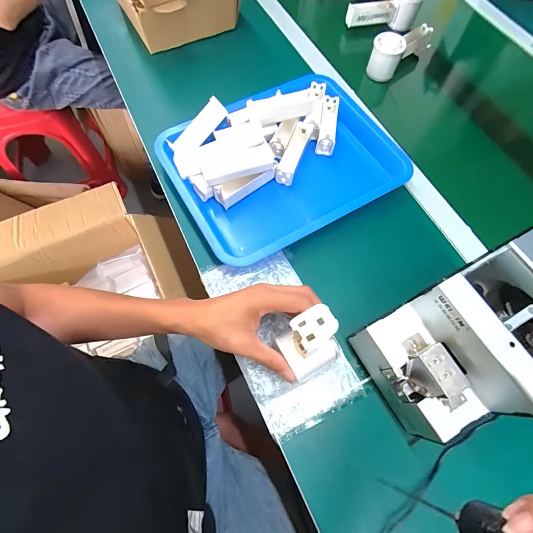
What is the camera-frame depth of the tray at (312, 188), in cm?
46.6
